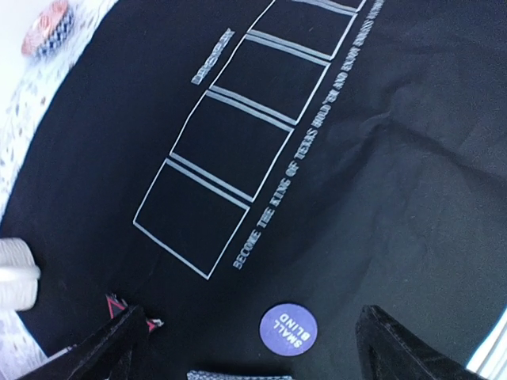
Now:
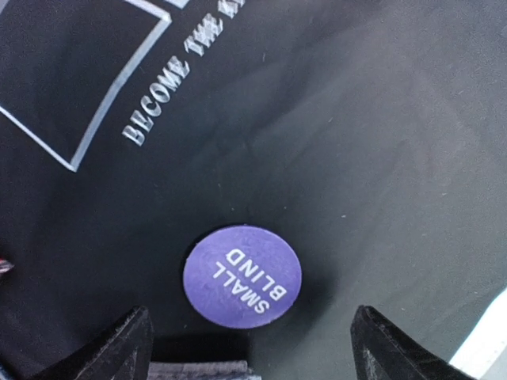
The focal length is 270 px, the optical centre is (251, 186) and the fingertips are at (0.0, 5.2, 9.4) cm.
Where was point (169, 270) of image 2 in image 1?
[253, 325]
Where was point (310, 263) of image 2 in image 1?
[321, 323]
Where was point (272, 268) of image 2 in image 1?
[302, 323]
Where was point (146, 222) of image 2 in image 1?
[243, 302]
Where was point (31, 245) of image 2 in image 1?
[178, 311]
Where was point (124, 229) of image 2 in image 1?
[231, 305]
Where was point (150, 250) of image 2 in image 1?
[244, 315]
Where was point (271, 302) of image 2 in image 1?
[302, 341]
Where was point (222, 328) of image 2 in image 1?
[278, 356]
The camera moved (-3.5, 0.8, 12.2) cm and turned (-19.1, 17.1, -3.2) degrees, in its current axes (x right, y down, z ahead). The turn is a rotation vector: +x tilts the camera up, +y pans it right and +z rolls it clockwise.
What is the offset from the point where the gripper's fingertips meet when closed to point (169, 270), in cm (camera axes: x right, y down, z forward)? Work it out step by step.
Same point in image 1: (253, 325)
Lens distortion: too large to triangulate
Depth ≈ 10.0 cm
Right of the camera ≈ -3.2 cm
Down from the camera ≈ 3.3 cm
From the fingertips = (right, down, depth) − fingertips = (-3.2, 3.3, 10.0) − (0.0, 5.2, 9.4) = (-3.2, -1.9, 0.6) cm
If I closed now, would that point be between the fingertips? maybe
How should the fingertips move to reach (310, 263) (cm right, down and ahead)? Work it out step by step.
Same point in image 1: (321, 323)
Lens distortion: too large to triangulate
Depth ≈ 10.6 cm
Right of the camera = (x − centre x) × depth / focal length = (310 − 251) × 10.6 / 270 = 2.3 cm
Down from the camera = (y − centre y) × depth / focal length = (263 − 186) × 10.6 / 270 = 3.0 cm
From the fingertips = (right, down, depth) − fingertips = (2.3, 3.0, 10.6) − (0.0, 5.2, 9.4) = (2.3, -2.2, 1.2) cm
If I closed now, would that point be between the fingertips? no
